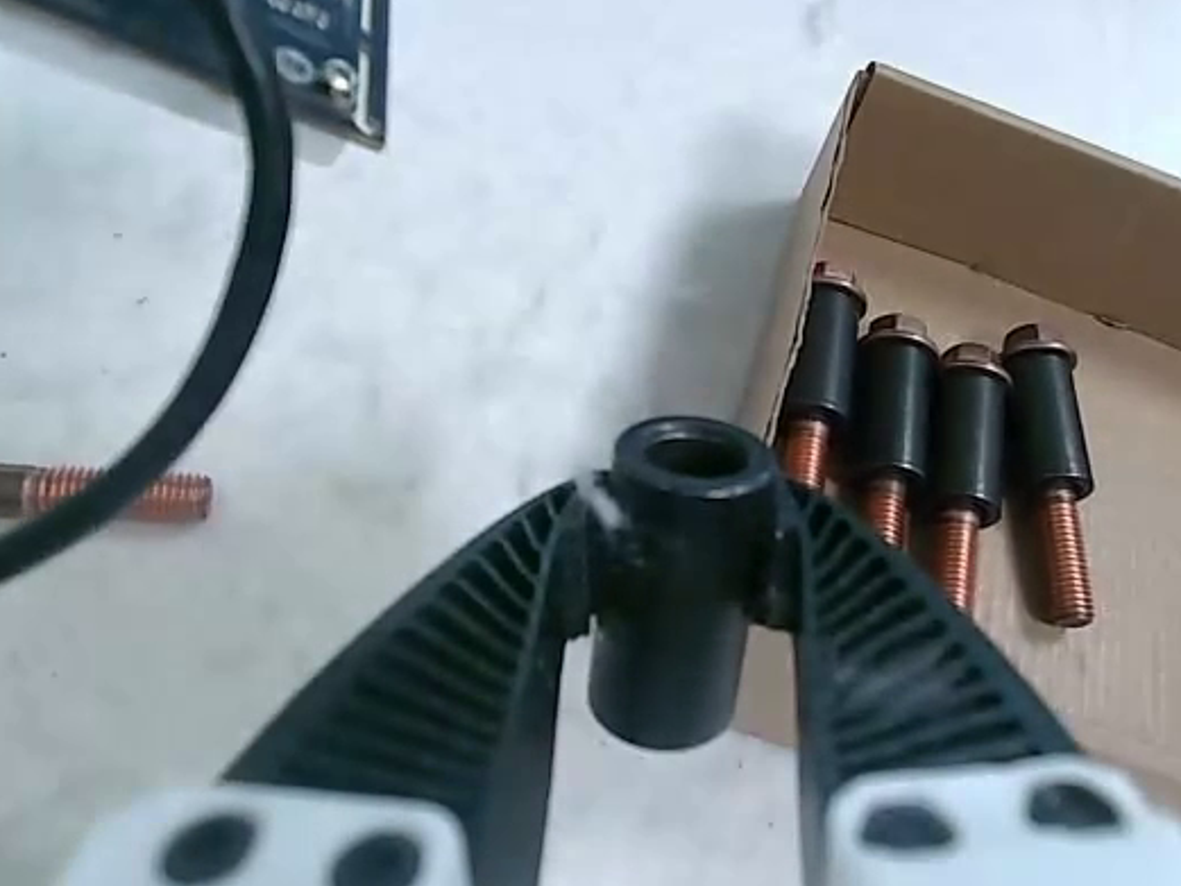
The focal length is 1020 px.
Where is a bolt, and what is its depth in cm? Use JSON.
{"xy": [1052, 454], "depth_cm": 23.6}
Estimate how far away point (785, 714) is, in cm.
19.2
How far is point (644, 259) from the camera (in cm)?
25.8
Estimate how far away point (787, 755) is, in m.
0.200
